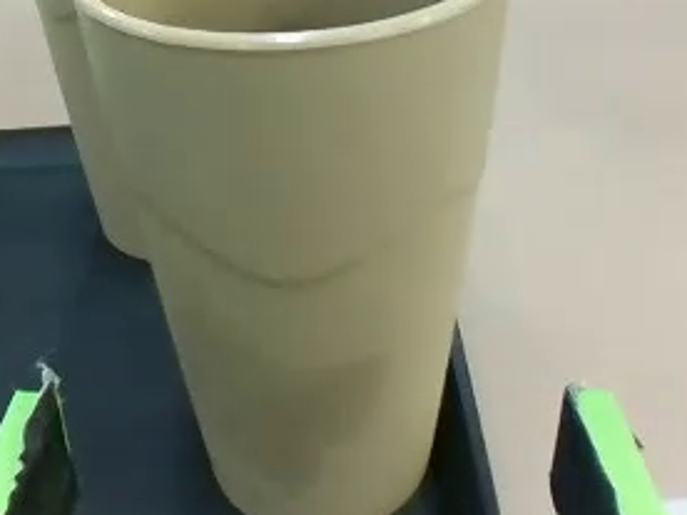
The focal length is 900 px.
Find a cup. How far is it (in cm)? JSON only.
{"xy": [299, 247], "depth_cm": 16.2}
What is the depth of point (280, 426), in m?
0.20
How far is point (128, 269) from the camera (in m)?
0.33
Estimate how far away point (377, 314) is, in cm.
18.0
